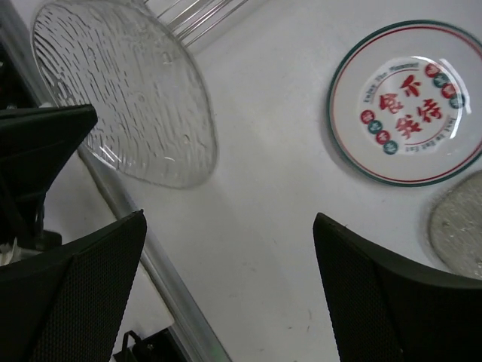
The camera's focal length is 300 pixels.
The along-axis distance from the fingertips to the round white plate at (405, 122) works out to 22 centimetres.
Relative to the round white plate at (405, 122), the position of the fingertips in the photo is lower.
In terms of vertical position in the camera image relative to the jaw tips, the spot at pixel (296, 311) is further down.
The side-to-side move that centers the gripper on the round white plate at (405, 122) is 21 centimetres right.
